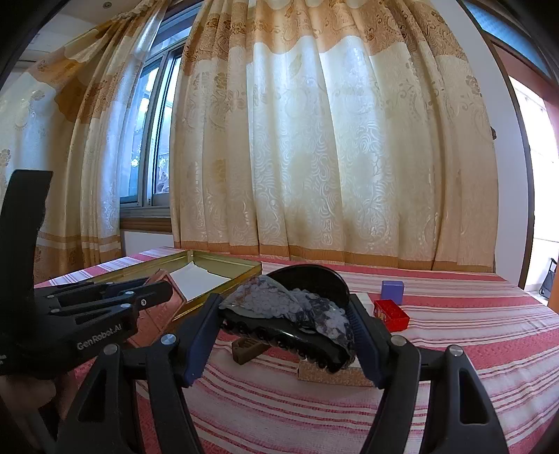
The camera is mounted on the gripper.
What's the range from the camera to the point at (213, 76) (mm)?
549 millimetres
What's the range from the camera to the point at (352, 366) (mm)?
160 millimetres
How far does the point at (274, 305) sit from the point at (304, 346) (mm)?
24 millimetres
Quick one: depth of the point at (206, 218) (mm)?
655 millimetres
